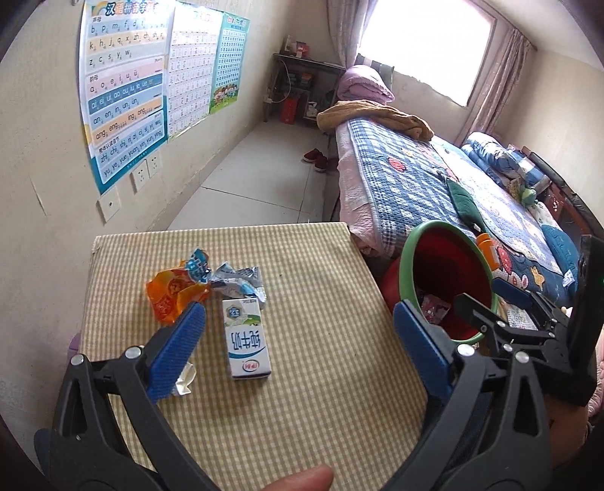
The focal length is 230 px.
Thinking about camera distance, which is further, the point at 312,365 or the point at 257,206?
the point at 257,206

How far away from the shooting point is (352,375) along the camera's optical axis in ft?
0.970

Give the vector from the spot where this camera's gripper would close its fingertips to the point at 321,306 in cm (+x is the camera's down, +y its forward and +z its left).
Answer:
(8.1, 24.1, -3.6)

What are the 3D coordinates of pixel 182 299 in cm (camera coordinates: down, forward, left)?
(8.7, 28.7, 16.5)

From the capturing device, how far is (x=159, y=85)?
0.565 metres

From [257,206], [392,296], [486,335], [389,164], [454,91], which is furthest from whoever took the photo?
[454,91]

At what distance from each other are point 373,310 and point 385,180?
1.350ft

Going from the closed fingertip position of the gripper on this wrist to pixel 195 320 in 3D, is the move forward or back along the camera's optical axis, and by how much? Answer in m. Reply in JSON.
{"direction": "back", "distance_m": 0.030}

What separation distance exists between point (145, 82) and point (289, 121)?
185.0 cm

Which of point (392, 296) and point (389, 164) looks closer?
point (392, 296)

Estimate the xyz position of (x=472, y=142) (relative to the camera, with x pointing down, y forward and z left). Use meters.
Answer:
(-0.888, 1.609, -1.621)

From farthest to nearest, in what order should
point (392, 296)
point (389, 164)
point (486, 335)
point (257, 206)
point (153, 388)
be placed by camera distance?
point (257, 206)
point (389, 164)
point (392, 296)
point (486, 335)
point (153, 388)

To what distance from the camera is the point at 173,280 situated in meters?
0.291

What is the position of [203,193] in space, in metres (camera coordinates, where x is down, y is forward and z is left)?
(-0.239, 1.177, 0.527)

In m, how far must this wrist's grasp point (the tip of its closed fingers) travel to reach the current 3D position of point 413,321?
0.065

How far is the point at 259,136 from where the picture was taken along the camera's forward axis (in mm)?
1817

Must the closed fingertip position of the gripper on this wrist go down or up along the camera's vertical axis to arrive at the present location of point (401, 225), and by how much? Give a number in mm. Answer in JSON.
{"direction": "up", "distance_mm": 60}

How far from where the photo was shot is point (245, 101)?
149.1 cm

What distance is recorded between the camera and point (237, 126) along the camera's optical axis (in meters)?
1.536

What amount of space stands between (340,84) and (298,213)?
135.8 centimetres

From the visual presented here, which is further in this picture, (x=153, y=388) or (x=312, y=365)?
(x=312, y=365)

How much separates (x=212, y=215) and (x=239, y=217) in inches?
5.35

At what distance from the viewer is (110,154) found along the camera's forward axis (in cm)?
48.1

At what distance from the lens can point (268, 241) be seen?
44.6 cm

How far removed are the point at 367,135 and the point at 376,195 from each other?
1.802 ft

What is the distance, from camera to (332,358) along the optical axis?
0.312 meters

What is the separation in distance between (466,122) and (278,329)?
3139 mm
